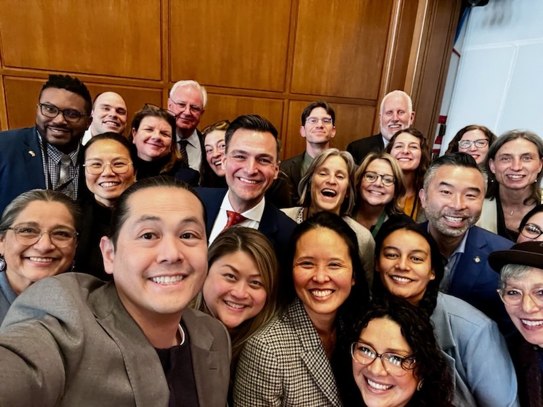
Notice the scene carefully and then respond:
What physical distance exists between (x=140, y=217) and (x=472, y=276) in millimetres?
1859

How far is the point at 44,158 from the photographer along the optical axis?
97.7 inches

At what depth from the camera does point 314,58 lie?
16.2ft

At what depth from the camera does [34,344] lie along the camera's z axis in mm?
784

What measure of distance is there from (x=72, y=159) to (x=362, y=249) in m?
2.11

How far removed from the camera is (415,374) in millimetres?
1439

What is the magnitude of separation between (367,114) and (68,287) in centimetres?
523

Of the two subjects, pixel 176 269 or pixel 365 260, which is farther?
pixel 365 260

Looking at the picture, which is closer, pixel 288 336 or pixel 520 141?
pixel 288 336

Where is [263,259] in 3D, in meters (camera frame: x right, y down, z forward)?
(-0.04, 0.26, 1.62)

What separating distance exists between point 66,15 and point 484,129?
4261 mm

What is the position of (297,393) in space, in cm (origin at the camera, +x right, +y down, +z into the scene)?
(11, 80, 147)

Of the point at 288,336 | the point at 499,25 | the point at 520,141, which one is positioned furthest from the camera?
the point at 499,25

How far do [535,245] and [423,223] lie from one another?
0.82 m

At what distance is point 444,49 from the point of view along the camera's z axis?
5.09 m

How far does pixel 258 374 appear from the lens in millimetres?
1432

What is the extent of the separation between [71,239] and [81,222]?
137 mm

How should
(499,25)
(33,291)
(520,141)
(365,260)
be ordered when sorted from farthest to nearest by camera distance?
(499,25)
(520,141)
(365,260)
(33,291)

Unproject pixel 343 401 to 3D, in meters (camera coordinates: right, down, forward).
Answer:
(0.32, 0.90, 1.58)

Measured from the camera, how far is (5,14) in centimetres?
338

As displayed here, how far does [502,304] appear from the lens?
1.90 meters

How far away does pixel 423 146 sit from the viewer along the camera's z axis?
3.07m

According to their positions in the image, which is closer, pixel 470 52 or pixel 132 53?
pixel 132 53
